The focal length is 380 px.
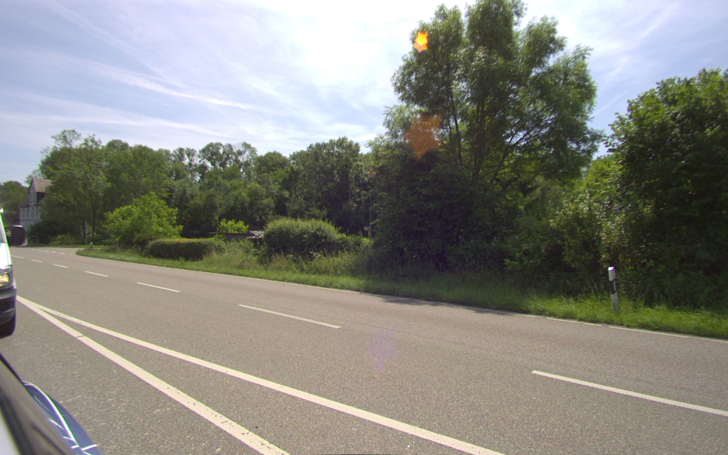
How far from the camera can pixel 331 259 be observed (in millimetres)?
15080

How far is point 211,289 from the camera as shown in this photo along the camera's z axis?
1100cm

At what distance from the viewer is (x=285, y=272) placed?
14.7 metres

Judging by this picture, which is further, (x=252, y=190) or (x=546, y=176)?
(x=252, y=190)

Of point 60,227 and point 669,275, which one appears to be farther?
point 60,227

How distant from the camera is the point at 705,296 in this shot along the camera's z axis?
287 inches

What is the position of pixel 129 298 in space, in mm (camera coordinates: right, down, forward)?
(-5518, 1688, 9130)

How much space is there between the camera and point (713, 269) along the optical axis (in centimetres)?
841

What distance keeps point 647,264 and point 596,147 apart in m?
5.42

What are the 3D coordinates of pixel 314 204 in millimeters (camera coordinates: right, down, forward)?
(-7657, -3770, 66318)

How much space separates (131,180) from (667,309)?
6666 centimetres

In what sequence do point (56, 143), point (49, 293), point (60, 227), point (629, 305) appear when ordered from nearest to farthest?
point (629, 305) < point (49, 293) < point (56, 143) < point (60, 227)

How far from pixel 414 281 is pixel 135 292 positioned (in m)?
7.70

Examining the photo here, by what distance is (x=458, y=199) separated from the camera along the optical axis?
481 inches

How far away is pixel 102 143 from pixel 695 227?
215 ft

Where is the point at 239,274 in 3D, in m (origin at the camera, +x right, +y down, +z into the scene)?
(-4.76, 1.88, 15.09)

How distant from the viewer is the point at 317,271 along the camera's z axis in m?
14.6

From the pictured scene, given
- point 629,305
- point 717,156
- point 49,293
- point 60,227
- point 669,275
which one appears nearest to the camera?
point 629,305

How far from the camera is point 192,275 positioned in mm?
15761

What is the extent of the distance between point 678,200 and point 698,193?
6.89 feet

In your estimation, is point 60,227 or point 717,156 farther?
point 60,227

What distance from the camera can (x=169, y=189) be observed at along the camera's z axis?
69.3 m

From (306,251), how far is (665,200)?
503 inches
